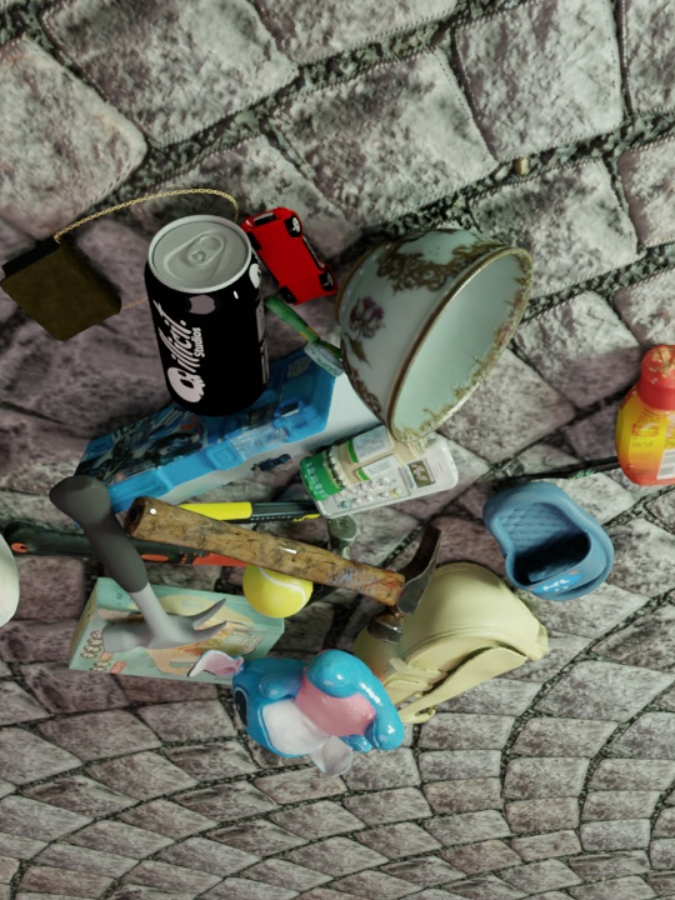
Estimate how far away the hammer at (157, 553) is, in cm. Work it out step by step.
Edges: (8, 546), (351, 542)
Physical span across the view ≈ 33.2 cm
Span in pixels = √((351 − 8)² + (546 − 542)²) = 343 px
Focal length ≈ 1150 px
Depth = focal length × physical span / span in pixels = 1150 × 33.2 / 343 = 111.3 cm
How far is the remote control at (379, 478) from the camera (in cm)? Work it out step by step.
Edges: (305, 485), (450, 449)
Physical span across the view ≈ 13.4 cm
Span in pixels = √((450 − 305)² + (485 − 449)²) = 149 px
Depth = focal length × physical span / span in pixels = 1150 × 13.4 / 149 = 103.4 cm
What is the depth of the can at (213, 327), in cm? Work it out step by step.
Edges: (192, 216), (225, 416)
Physical span across the view ≈ 14.7 cm
Span in pixels = √((225 − 192)² + (416 − 216)²) = 203 px
Depth = focal length × physical span / span in pixels = 1150 × 14.7 / 203 = 83.3 cm
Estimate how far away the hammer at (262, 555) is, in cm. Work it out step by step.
Edges: (124, 527), (436, 557)
Physical span across the view ≈ 27.4 cm
Span in pixels = √((436 − 124)² + (557 − 527)²) = 313 px
Depth = focal length × physical span / span in pixels = 1150 × 27.4 / 313 = 100.7 cm
